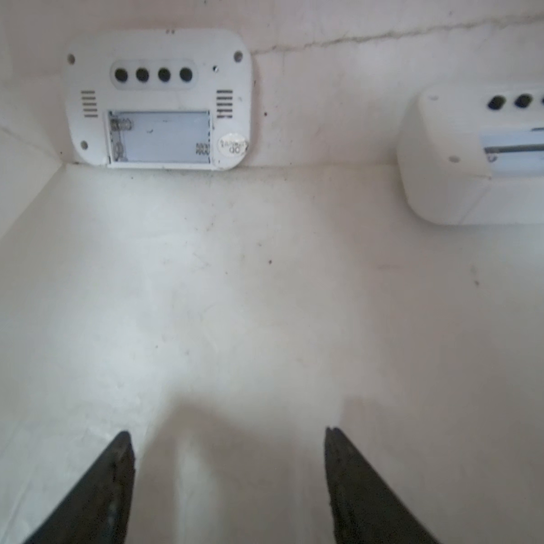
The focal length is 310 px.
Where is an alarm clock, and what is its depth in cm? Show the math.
Pixel: (160, 99)
Edges: (64, 96), (251, 100)
Apparent size = √((251 - 64)² + (100 - 96)²) = 187 px
Real size ≈ 10.1 cm
Distance from the camera = focal length · real size / apparent size = 310 · 10.1 / 187 = 16.7 cm
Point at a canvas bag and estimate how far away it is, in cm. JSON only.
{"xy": [219, 306], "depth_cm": 13.7}
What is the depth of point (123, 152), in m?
0.173
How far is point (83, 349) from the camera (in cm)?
12.8
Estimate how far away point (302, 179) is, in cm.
17.6
